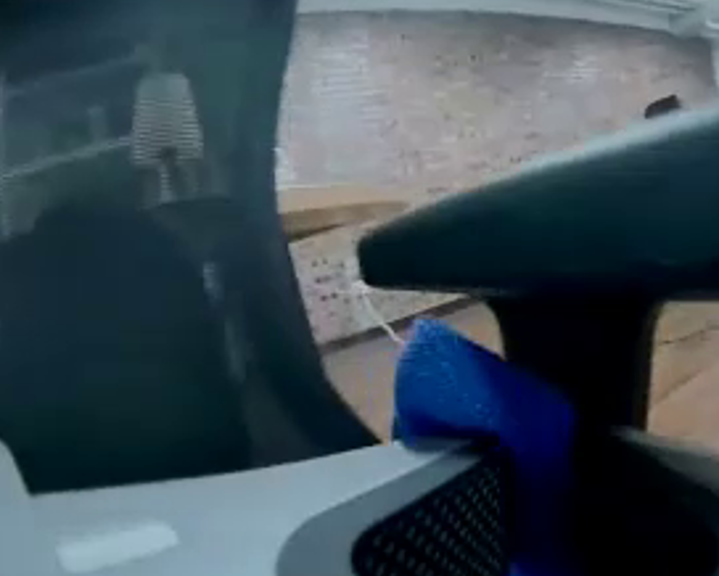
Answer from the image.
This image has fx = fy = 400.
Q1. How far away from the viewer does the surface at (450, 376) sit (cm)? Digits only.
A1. 10.0

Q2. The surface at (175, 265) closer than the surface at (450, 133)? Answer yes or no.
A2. yes

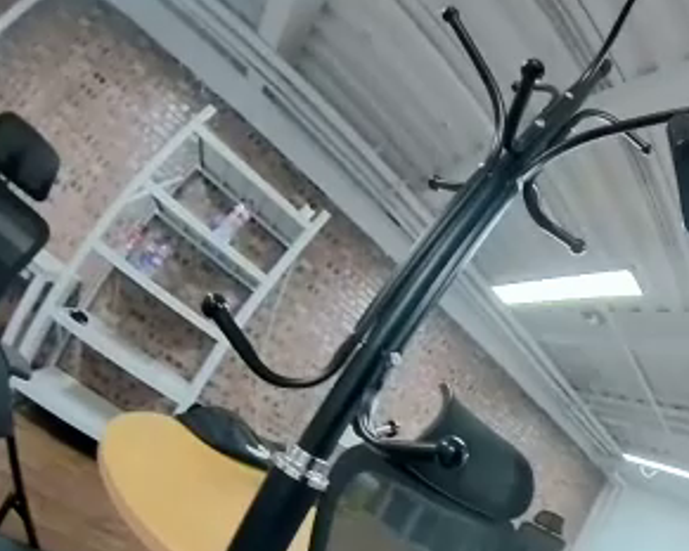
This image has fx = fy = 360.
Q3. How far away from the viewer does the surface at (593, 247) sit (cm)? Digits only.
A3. 236.1

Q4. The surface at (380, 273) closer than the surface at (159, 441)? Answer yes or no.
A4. no

